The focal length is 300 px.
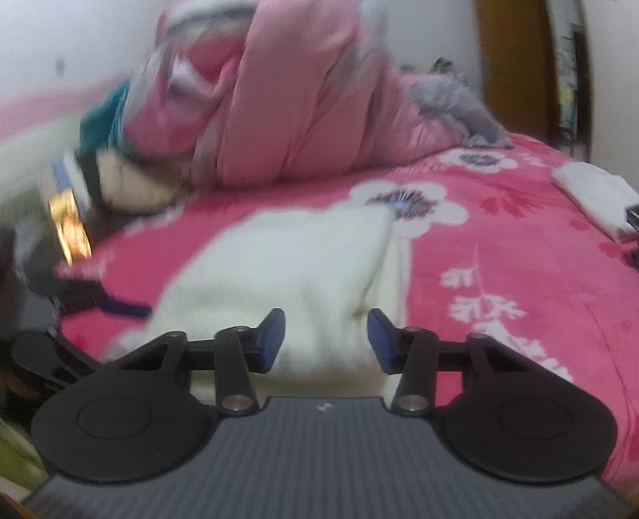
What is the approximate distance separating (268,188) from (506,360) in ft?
2.168

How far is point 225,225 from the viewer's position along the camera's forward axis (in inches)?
20.80

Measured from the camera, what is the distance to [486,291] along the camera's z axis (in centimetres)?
26.4

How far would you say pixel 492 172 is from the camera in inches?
23.66

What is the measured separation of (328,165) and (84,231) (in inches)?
22.80

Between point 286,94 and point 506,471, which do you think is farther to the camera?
point 286,94

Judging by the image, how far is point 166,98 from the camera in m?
0.551

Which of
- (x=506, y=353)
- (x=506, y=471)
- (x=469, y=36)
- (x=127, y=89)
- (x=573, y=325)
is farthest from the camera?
(x=469, y=36)

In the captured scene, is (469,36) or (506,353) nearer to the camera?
(506,353)

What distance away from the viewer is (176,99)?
0.527 metres

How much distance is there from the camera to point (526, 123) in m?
1.842

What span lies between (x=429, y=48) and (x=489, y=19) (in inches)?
23.31

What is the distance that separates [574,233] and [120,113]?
1.104m

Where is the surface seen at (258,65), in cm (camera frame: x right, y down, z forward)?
(-12.3, -33.9, 46.6)

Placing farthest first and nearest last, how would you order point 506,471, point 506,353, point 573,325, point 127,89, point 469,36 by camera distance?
1. point 469,36
2. point 127,89
3. point 573,325
4. point 506,353
5. point 506,471

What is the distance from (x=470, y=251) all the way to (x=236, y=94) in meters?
0.489

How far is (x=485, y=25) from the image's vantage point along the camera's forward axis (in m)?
1.521

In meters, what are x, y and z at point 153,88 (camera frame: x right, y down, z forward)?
(-0.421, -0.392, 0.565)

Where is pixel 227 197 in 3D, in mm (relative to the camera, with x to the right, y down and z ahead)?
(-228, -119, 669)

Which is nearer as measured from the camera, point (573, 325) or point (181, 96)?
point (573, 325)

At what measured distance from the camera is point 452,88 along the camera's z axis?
0.766 metres

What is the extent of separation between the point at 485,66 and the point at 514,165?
179.4 centimetres

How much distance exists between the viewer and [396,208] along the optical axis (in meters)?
0.492
